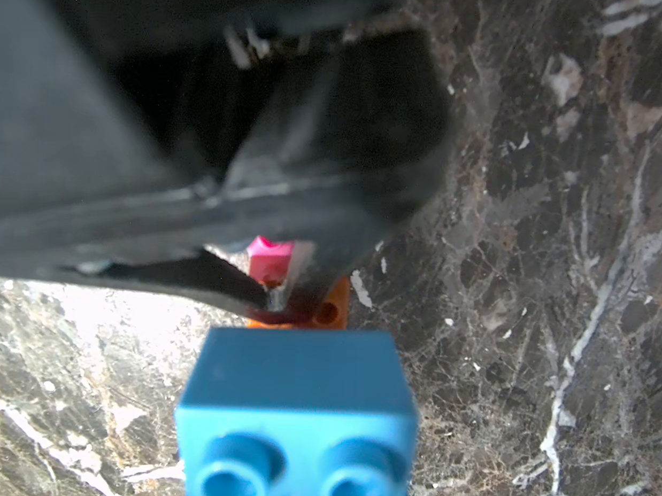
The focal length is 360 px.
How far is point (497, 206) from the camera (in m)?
0.14
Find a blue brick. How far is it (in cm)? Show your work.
Location: (297, 411)
Opposite edges: (179, 443), (414, 443)
Size in the image = 414 - 179 = 235 px
True size ≈ 3.2 cm
Distance from the camera = focal length * true size / size in the image = 360 * 3.2 / 235 = 4.9 cm
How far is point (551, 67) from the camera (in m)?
0.13
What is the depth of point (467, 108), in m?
0.13
